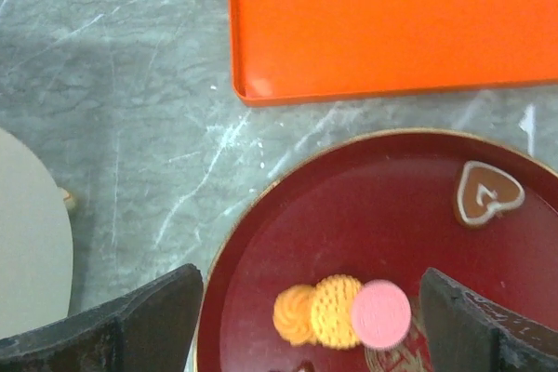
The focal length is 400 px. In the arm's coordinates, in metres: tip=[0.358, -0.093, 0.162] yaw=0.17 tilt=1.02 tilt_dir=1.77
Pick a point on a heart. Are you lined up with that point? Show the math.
Heart: at (489, 194)
Going straight down, the gripper lands at: (324, 276)
Offset right in the picture ≈ 0.116 m
Offset up in the picture ≈ 0.058 m
Picture right, in the arm's axes = (cos(yaw), sin(yaw)) = (cos(0.17), sin(0.17)) = (0.986, 0.169)
Picture up, in the arm's axes = (-sin(yaw), cos(yaw)) = (-0.169, 0.986)
Move = offset right · picture right + offset up · picture up = 0.116 · (0.986, 0.169) + 0.058 · (-0.169, 0.986) = (0.105, 0.077) m
Target = tip + move = (0.358, -0.093) + (0.105, 0.077) = (0.463, -0.016) m
Distance to move = √(0.105² + 0.077²) = 0.130 m
Lined up (within 0.02 m)? 0.130 ≥ 0.02, so no
